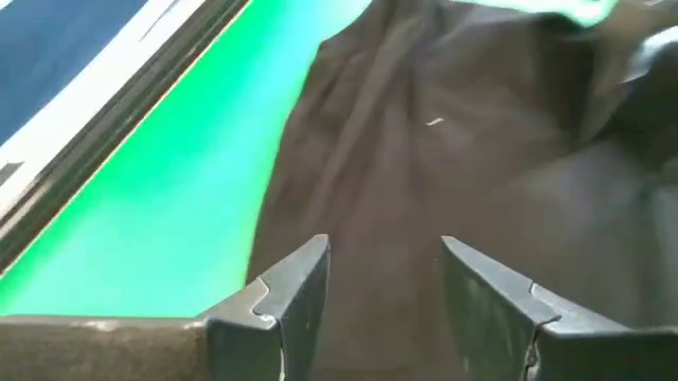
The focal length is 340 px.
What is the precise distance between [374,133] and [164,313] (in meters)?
0.19

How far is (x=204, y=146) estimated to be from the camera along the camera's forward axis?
273 millimetres

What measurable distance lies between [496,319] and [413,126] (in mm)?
199

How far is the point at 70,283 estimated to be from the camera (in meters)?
0.24

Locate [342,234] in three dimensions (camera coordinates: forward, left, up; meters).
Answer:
(0.224, 0.000, -0.026)

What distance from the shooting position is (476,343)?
0.08m

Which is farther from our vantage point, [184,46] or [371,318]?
[184,46]

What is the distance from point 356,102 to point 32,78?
0.729 feet

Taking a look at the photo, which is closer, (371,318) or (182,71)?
(371,318)

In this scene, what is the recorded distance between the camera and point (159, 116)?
0.945ft

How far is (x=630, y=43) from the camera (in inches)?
7.64

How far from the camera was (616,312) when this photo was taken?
7.40 inches

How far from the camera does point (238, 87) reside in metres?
0.29

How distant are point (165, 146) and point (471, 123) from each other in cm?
23.9

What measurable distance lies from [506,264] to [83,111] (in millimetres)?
334

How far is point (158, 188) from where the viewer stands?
0.856ft

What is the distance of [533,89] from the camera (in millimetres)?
254

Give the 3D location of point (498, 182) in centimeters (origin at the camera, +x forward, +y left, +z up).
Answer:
(22.9, -10.5, 0.8)

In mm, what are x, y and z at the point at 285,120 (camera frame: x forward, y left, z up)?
(277, 46, 60)
